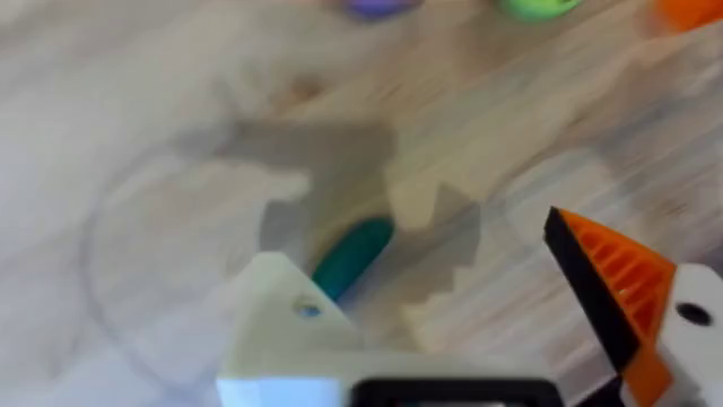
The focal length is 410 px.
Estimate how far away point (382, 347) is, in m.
0.355
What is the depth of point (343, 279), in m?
0.314
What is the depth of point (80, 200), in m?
0.305
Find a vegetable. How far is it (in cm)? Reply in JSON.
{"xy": [351, 254], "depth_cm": 31.4}
